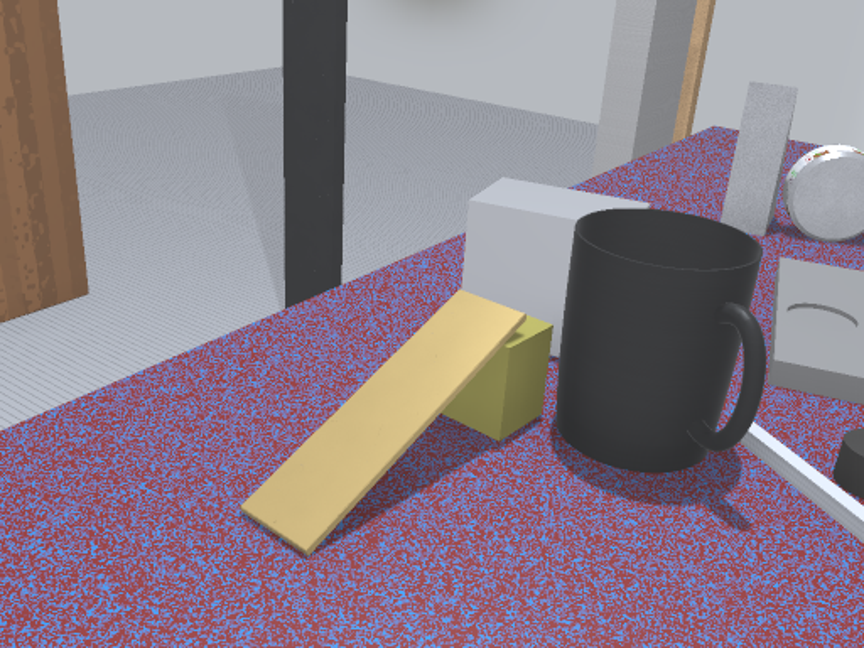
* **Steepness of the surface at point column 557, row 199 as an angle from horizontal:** 0°
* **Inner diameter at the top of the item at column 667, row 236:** 9.1 centimeters
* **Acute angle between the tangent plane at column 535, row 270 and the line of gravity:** 0°
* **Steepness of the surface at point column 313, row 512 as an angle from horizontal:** 23°
